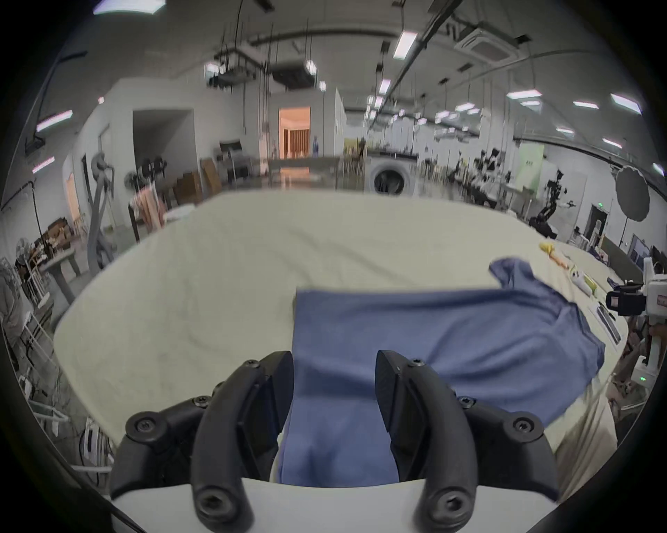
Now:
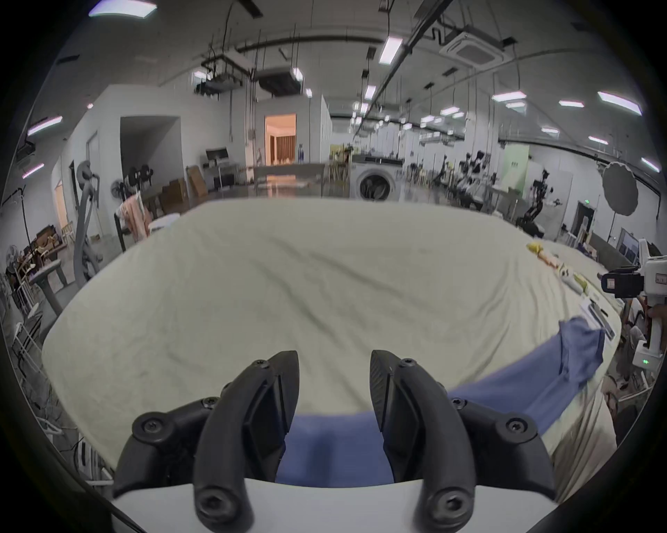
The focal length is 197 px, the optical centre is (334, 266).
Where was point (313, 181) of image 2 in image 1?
[327, 175]
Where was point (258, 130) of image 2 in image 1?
[272, 123]
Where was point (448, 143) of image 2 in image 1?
[463, 139]
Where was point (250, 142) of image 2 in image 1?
[264, 135]
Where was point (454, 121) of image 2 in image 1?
[469, 118]
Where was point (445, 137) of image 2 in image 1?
[460, 133]
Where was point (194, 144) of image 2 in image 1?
[208, 136]
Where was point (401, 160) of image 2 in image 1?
[416, 156]
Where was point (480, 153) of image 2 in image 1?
[495, 151]
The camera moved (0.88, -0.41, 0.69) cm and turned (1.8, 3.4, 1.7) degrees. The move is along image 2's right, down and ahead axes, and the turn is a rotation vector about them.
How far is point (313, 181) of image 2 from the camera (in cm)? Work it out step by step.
Same point in image 1: (327, 175)
Lens distortion: too large to triangulate
Depth ≈ 563.2 cm
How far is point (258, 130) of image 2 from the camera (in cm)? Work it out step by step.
Same point in image 1: (272, 123)
Lens distortion: too large to triangulate
Depth ≈ 551.5 cm
